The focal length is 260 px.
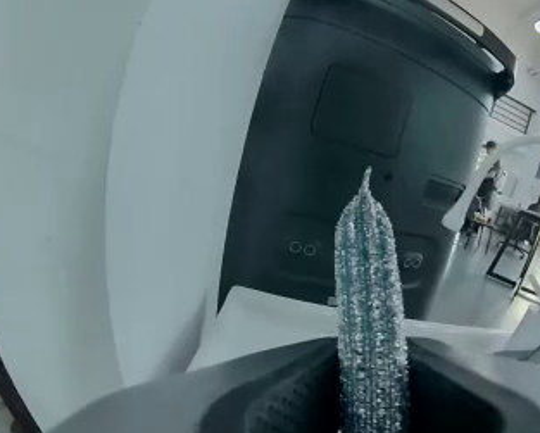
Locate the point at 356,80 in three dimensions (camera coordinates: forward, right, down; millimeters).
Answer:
(372, 127, -224)

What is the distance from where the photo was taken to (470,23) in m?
0.27

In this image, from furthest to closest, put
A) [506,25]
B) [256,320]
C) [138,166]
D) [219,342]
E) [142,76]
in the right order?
1. [506,25]
2. [256,320]
3. [219,342]
4. [138,166]
5. [142,76]

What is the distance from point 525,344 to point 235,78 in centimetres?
50.8

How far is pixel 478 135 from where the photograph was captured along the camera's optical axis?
0.41 meters

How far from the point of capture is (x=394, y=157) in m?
0.41

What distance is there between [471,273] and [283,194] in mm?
2598

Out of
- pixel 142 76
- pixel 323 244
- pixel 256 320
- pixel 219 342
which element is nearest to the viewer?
pixel 142 76

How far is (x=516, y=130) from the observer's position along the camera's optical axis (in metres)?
3.87

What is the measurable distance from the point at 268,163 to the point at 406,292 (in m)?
0.39

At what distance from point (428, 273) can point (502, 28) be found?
244.65 inches

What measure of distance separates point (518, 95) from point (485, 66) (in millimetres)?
6413

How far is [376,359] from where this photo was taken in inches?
2.81

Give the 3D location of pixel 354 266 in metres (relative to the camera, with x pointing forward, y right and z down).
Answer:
(0.085, 0.028, 0.018)

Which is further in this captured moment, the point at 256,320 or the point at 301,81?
the point at 301,81

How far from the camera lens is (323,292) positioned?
0.48 meters

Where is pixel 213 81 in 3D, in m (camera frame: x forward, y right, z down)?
(0.215, -0.054, -0.112)

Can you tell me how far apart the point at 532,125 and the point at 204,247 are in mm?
6964

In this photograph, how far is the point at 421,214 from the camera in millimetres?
444

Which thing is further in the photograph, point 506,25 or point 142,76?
point 506,25

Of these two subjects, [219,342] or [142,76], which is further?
[219,342]

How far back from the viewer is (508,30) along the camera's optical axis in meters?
2.97

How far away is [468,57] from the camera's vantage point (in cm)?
33.8
